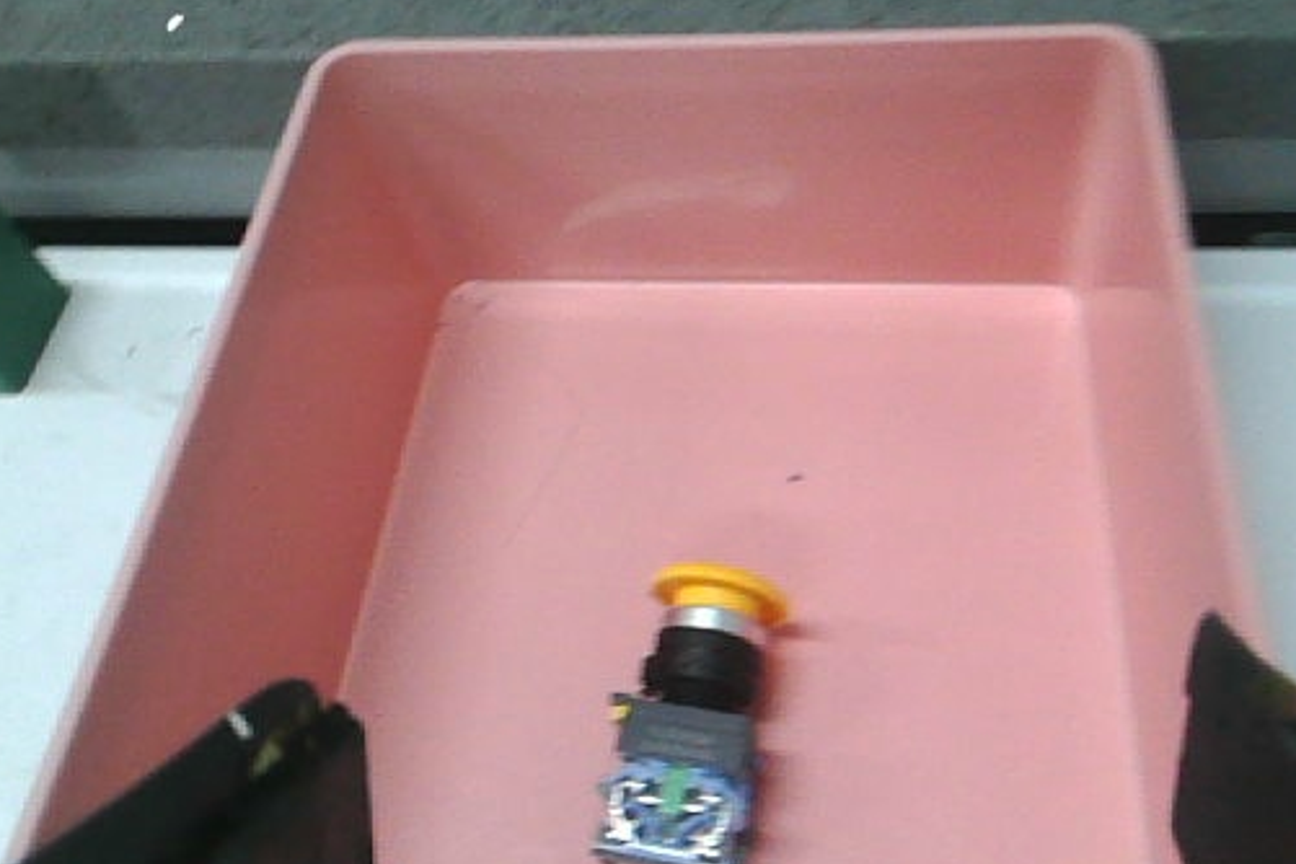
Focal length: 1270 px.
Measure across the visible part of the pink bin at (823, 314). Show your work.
True span ≈ 23.4 cm
Opposite edges: (138, 547), (1235, 547)
Span in pixels = 1235 - 138 = 1097 px
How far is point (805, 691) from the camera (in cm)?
35.3
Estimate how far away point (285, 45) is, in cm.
39.2
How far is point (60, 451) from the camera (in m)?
0.424
